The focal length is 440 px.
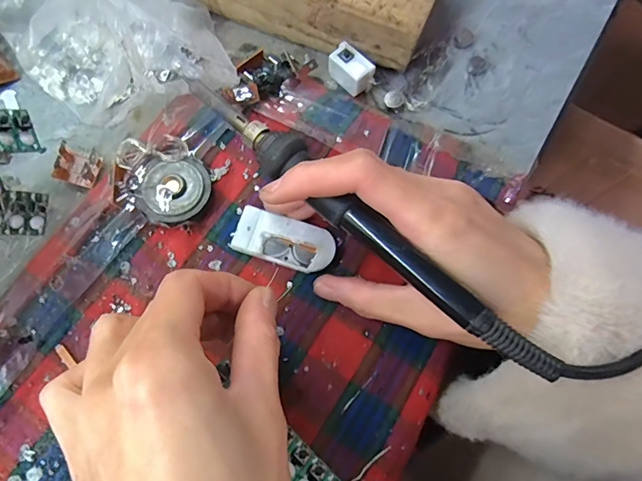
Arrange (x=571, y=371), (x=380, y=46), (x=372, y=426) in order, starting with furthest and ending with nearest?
(x=380, y=46), (x=372, y=426), (x=571, y=371)

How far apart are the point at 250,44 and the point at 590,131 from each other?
1.770ft

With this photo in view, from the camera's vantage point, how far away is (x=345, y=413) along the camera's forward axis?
7.97 inches

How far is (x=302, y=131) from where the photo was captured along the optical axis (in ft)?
0.81

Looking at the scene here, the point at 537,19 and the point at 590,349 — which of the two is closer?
the point at 590,349

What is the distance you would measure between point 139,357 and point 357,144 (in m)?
0.17

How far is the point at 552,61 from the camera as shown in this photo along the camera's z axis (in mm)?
288

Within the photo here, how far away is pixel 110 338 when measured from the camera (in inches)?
5.86

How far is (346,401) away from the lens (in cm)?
20.5

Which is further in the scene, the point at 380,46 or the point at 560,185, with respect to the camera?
the point at 560,185

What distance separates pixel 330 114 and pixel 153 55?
10.1cm

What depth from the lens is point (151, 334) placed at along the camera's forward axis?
121 millimetres

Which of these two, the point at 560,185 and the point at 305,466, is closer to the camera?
the point at 305,466

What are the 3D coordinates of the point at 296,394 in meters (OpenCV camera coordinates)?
(-0.012, 0.072, 0.202)

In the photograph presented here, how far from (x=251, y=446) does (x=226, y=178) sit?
0.15 metres

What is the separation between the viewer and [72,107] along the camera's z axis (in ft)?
0.79

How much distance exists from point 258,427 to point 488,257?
0.11 meters

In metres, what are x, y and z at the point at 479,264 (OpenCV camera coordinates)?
(0.062, 0.010, 0.177)

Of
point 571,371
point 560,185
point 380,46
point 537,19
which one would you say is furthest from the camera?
point 560,185

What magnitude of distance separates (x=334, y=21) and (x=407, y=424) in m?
0.21

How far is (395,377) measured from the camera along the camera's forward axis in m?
0.21

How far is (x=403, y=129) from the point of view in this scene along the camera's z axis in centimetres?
25.6

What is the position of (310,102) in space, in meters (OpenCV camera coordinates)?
(-0.007, -0.081, 0.254)
